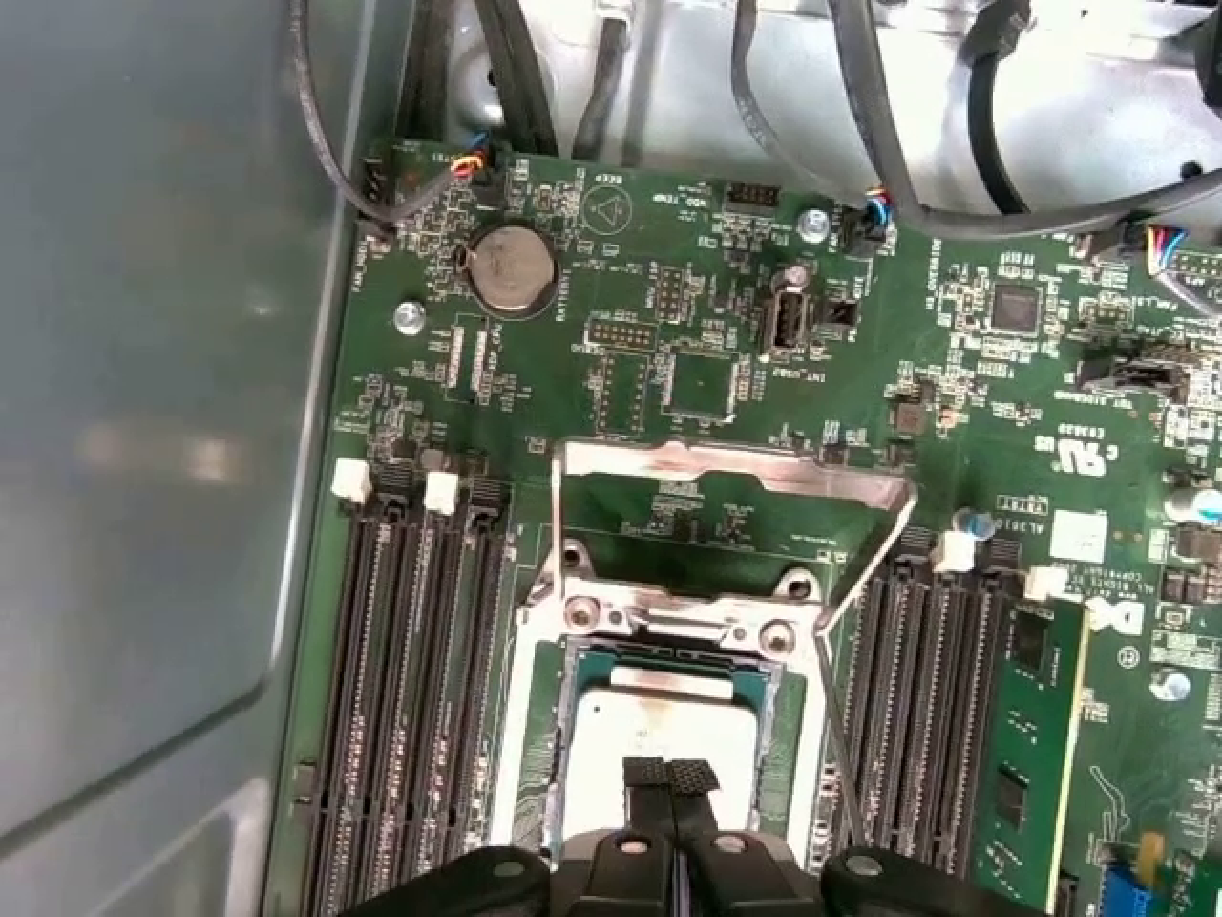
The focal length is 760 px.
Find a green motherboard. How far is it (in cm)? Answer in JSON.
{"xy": [1028, 688], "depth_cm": 16.4}
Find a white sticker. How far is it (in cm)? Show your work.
Location: (1079, 533)
Opposite edges: (1053, 534), (1106, 539)
Size in pixels = sqrt((1106 - 1053)^2 + (539 - 534)^2) = 53 px
Real size ≈ 1.3 cm
Distance = focal length * real size / size in pixels = 760 * 1.3 / 53 = 18.6 cm
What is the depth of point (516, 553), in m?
0.183
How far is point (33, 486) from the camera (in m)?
0.096
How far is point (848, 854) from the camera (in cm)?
10.0
